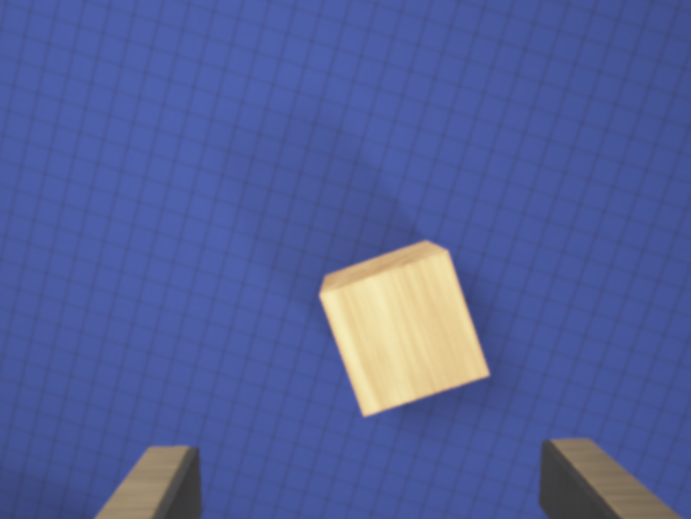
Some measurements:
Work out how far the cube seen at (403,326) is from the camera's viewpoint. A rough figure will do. 21 centimetres or so.
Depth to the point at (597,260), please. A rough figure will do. Depth: 27 centimetres.
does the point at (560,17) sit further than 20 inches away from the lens No.
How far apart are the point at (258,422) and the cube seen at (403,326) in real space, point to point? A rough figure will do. Roughly 12 centimetres in a straight line.
